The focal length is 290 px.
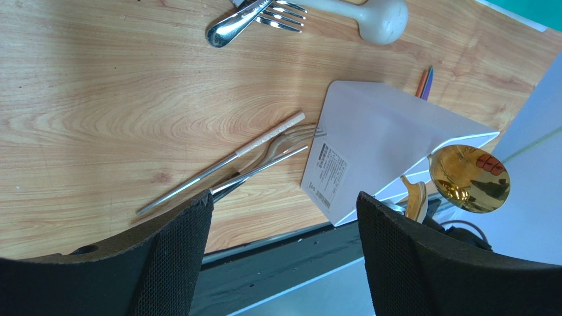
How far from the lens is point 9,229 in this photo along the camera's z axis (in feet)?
0.685

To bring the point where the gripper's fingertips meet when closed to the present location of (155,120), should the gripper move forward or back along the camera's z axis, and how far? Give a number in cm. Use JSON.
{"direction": "forward", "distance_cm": 7.4}

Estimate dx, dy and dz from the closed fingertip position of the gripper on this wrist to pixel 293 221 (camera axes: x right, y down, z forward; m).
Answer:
(0.013, 0.066, 0.251)

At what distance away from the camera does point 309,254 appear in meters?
0.470

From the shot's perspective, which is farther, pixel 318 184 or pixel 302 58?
pixel 318 184

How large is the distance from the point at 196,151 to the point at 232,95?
0.198 feet

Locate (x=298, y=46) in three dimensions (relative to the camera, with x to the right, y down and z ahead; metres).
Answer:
(0.012, -0.102, 0.255)

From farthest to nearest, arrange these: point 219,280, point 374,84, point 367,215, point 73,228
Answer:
point 219,280, point 374,84, point 73,228, point 367,215

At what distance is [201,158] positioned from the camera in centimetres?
26.4

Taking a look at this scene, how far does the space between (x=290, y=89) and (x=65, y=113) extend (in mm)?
179

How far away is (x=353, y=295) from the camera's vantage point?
699 mm

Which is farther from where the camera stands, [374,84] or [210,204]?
[374,84]

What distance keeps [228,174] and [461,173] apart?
0.664ft

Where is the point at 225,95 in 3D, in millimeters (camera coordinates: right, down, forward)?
(-51, -56, 242)

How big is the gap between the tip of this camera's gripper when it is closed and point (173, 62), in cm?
13.5

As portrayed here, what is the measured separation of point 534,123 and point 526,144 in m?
0.052

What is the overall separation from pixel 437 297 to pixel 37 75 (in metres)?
0.229

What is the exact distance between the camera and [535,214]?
0.688 metres

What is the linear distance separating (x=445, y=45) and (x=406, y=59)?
7.3 cm

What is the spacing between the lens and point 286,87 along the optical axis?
0.894 ft

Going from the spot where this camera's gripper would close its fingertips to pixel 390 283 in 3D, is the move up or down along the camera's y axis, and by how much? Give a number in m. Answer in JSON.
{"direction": "down", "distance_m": 0.024}

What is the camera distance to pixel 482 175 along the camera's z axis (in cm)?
17.5

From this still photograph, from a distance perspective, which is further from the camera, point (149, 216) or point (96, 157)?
point (149, 216)

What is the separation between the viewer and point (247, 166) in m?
0.297

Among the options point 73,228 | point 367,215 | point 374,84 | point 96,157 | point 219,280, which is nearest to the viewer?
point 367,215

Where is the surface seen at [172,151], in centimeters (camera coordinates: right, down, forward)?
(-9.7, -0.8, 24.5)

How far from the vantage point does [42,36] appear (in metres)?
0.163
